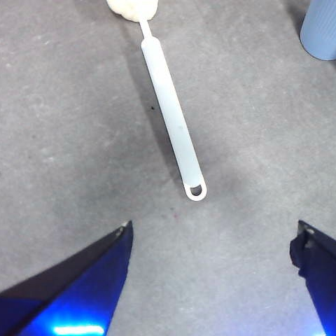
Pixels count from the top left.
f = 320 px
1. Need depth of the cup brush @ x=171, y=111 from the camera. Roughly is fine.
30 centimetres
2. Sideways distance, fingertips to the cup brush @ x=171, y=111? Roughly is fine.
Left by 4 centimetres
